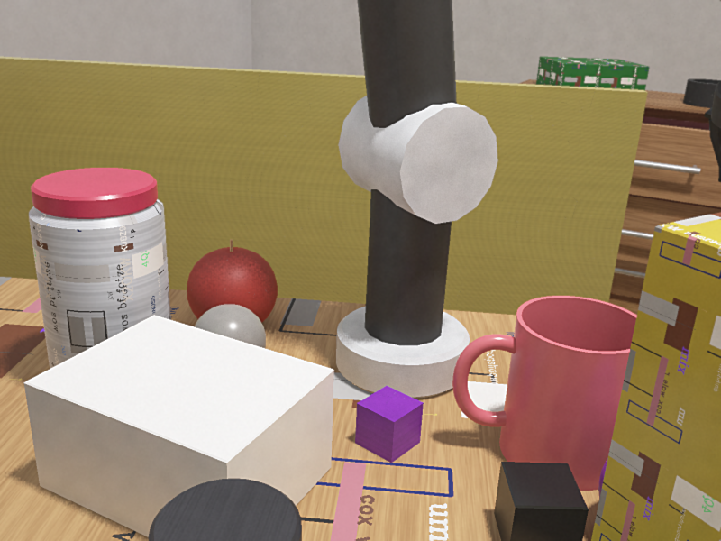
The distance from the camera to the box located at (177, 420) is 0.372 m.
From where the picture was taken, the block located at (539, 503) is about 0.374 m away.
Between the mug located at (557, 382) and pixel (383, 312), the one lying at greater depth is pixel (383, 312).
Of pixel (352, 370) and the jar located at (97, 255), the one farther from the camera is pixel (352, 370).
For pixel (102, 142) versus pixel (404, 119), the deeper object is pixel (102, 142).
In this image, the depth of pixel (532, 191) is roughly 0.996 m.
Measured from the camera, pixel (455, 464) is 0.464 m away.
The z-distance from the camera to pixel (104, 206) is 0.460 m.
